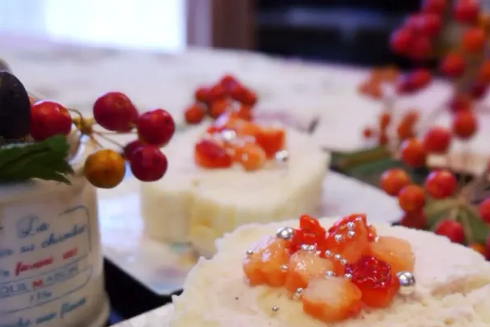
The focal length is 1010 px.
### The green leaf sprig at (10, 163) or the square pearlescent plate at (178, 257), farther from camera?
the square pearlescent plate

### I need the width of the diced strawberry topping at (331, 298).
1.5 centimeters

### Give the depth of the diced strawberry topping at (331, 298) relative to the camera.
24.9 centimeters

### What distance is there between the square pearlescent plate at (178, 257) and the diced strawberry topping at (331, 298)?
8.2 centimeters

